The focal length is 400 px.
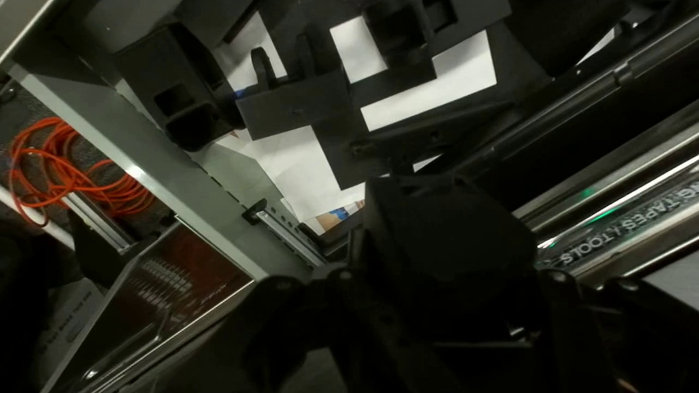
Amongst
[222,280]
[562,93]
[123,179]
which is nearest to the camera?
[562,93]

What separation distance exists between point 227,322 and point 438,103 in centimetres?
26.0

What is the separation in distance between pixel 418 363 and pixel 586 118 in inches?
10.49

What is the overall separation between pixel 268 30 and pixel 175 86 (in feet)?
0.248

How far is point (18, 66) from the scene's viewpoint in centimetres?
24.0

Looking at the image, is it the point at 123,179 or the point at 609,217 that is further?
the point at 123,179

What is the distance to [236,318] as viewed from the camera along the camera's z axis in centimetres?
10.3

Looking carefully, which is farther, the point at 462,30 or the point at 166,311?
the point at 166,311

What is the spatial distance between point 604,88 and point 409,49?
0.444 feet

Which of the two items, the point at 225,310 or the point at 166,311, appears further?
the point at 166,311

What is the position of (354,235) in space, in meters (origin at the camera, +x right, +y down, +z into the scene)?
(0.001, 0.014, 0.156)

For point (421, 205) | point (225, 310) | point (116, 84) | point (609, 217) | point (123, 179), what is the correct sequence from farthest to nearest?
point (123, 179) → point (225, 310) → point (116, 84) → point (609, 217) → point (421, 205)

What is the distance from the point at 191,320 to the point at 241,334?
0.413 m

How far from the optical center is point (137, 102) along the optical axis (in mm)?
311

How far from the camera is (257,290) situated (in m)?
0.115

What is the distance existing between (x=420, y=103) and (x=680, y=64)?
17.0 centimetres

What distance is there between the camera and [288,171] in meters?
0.341

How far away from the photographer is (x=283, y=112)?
0.280m

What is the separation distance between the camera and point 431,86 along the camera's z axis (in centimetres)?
31.0

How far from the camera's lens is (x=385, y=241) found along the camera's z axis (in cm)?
12.7

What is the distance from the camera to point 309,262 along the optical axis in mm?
350

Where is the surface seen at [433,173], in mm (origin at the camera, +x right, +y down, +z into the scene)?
(64, -20, 313)

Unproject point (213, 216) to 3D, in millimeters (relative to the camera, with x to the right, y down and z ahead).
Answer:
(-109, 14, 316)
